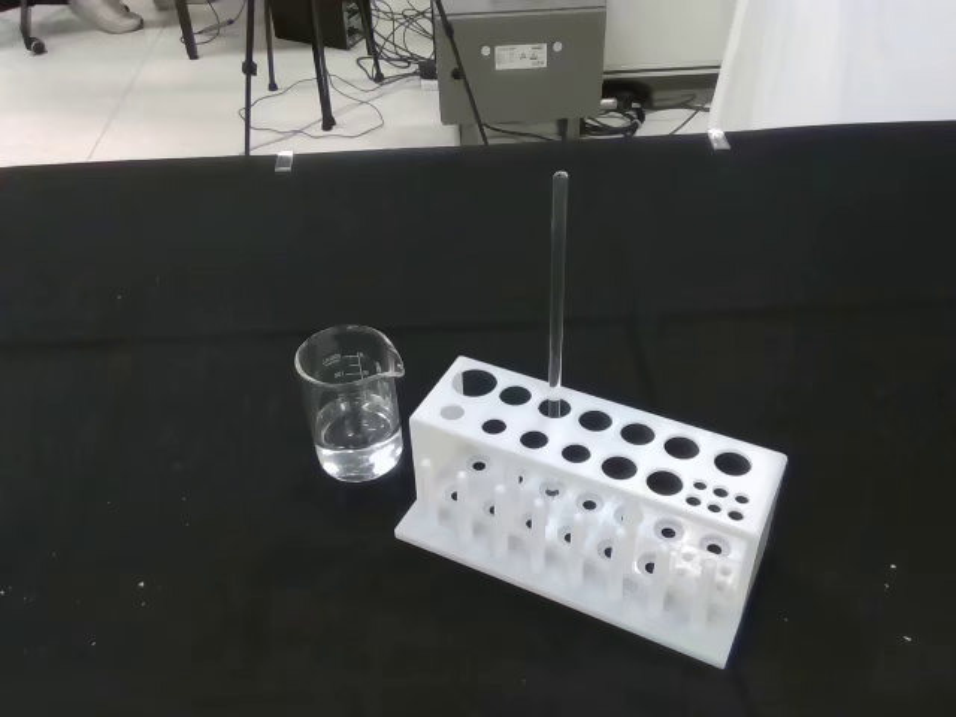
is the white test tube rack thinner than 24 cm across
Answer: Yes
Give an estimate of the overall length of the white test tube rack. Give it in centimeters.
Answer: 23 cm
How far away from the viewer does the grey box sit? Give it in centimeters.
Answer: 245 cm
